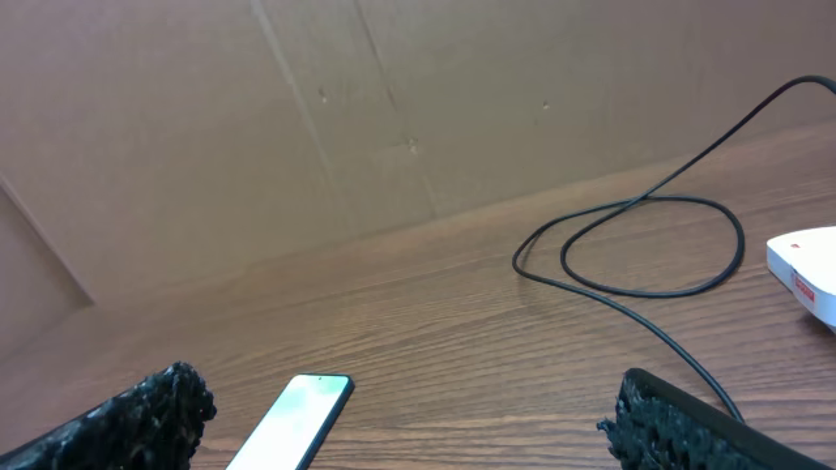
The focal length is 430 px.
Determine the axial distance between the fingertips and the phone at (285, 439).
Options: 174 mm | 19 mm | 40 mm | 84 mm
174 mm
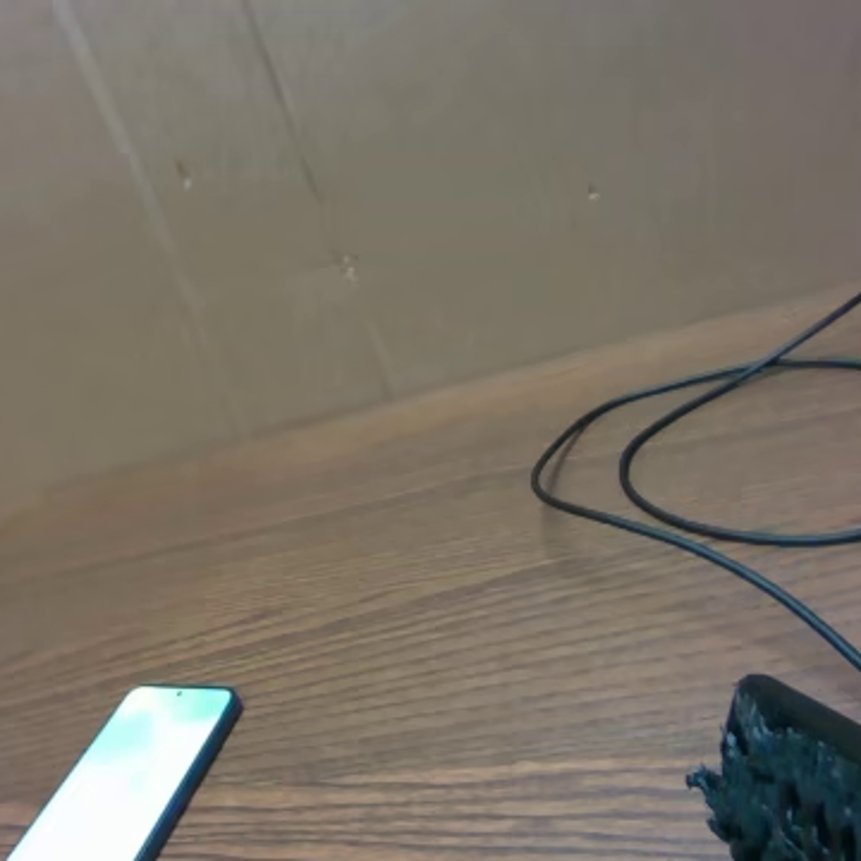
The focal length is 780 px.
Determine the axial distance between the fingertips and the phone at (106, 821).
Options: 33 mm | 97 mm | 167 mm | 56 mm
167 mm
